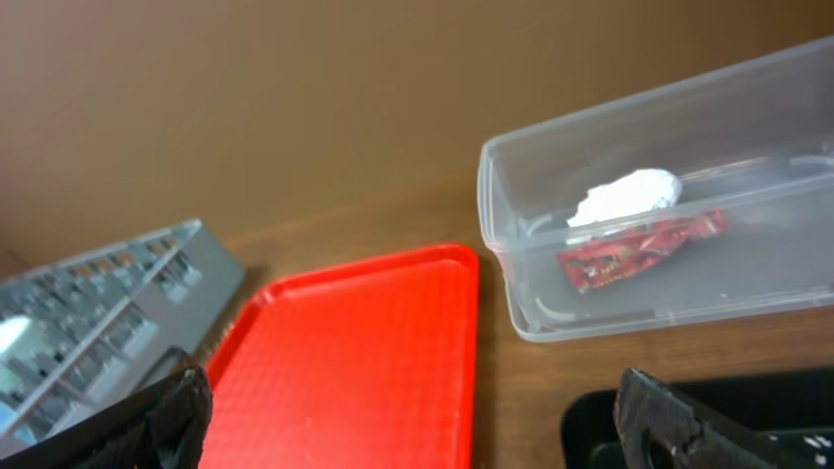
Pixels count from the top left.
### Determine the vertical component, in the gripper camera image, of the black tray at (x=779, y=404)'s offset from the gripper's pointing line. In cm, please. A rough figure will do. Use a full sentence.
In the end effector's frame, the black tray at (x=779, y=404)'s up/down displacement from the approach line is 10cm down.

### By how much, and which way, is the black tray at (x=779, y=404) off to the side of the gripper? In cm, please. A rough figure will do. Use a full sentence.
With respect to the gripper tips, the lateral displacement of the black tray at (x=779, y=404) is 19cm right.

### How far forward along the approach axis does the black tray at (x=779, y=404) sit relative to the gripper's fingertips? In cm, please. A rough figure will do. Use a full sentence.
To be level with the black tray at (x=779, y=404), the gripper must still advance 9cm.

